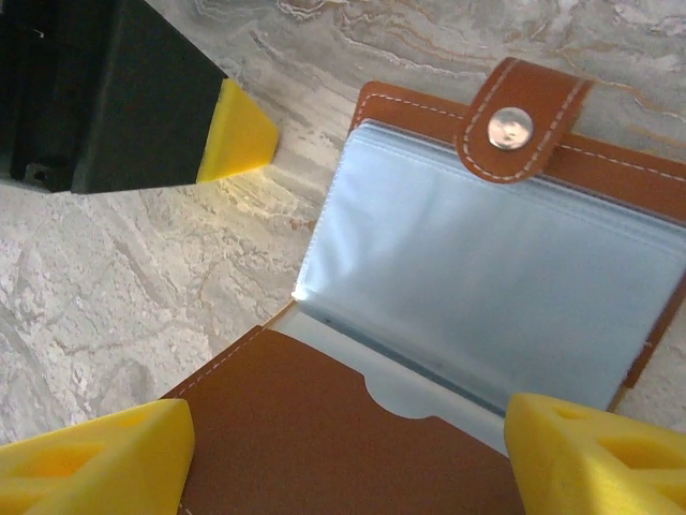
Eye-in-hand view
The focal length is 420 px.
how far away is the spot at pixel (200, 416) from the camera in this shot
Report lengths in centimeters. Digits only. 10.1
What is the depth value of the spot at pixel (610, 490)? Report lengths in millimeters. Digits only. 59
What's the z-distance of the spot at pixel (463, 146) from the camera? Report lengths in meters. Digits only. 0.105
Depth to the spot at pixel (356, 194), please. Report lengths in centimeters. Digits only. 13.3
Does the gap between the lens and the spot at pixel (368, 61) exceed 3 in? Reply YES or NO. YES
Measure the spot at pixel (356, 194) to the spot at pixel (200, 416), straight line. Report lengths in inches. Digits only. 3.0
